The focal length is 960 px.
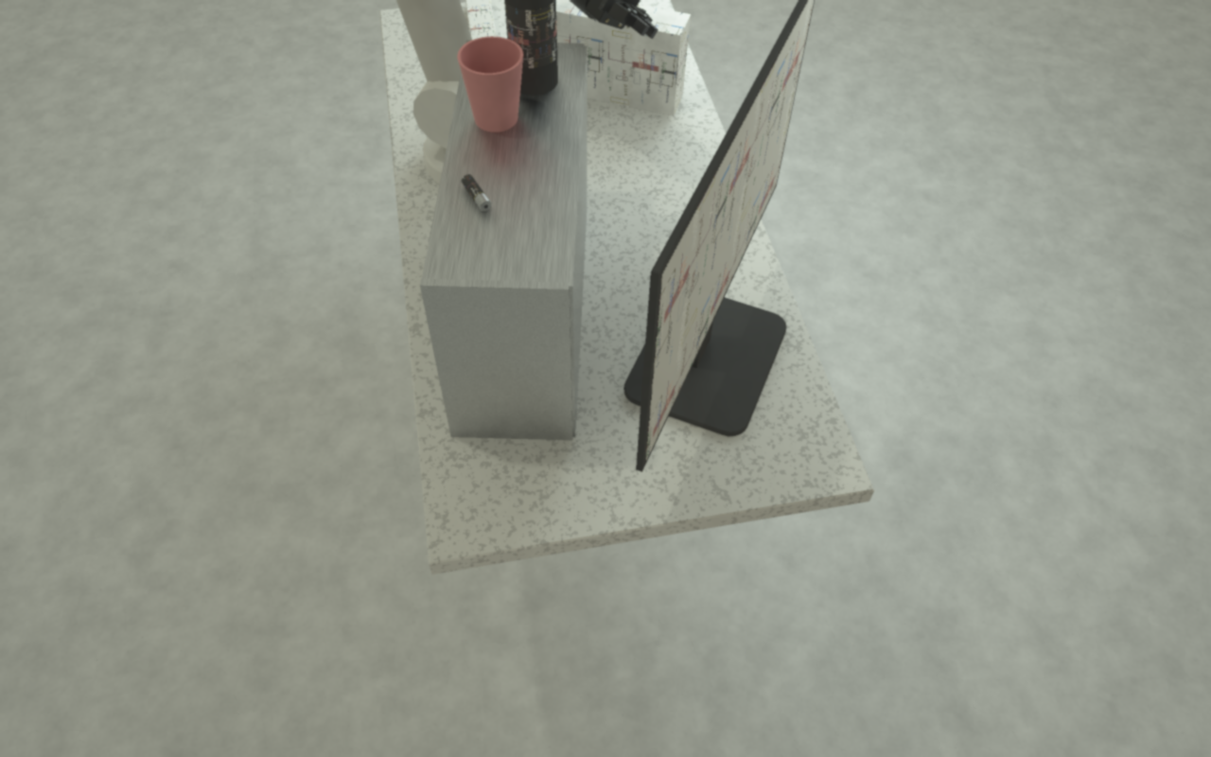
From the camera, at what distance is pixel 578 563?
1791mm

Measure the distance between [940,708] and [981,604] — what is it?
22.2cm

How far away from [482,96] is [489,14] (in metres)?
0.705

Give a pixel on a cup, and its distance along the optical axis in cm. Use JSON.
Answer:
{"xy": [492, 88], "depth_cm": 108.1}

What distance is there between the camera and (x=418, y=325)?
132.3 cm

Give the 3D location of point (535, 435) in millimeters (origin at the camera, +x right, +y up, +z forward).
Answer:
(-87, -72, 1206)

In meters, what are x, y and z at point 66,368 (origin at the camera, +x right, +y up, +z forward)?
(-1.152, 0.021, 2.049)

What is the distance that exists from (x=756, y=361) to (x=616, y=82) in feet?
1.940

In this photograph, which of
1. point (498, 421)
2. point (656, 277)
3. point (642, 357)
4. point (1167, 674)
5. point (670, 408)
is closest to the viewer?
point (656, 277)

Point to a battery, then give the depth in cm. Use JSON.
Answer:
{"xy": [476, 192], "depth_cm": 105.5}

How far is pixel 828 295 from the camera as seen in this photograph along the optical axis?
7.245 ft

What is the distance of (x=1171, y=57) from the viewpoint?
279.6 centimetres

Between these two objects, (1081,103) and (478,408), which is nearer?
(478,408)

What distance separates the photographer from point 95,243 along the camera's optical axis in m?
2.275

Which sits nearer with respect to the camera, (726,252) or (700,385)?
(726,252)

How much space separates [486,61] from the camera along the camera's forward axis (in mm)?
1126

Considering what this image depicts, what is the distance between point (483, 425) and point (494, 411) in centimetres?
3.5

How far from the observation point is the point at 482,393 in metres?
1.136

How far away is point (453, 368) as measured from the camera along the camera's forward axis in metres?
1.099
